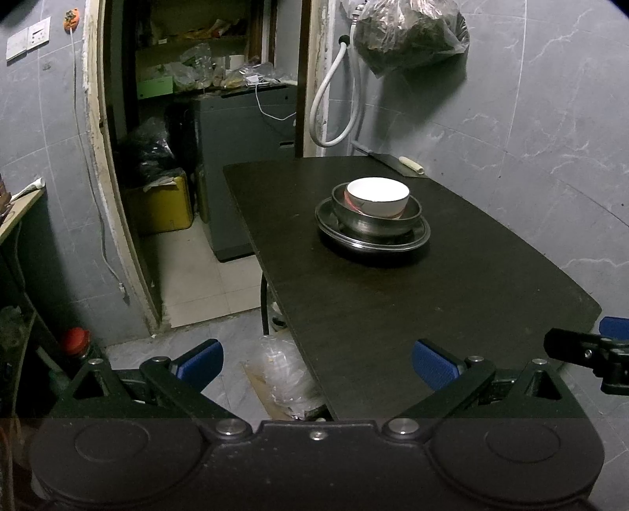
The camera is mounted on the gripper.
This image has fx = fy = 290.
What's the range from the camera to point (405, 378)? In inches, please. 9.9
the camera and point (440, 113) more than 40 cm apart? Yes
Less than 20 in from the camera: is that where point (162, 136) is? No
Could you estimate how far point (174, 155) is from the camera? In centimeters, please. 148.2
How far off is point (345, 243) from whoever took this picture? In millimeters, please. 365
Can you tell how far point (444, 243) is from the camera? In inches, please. 17.0
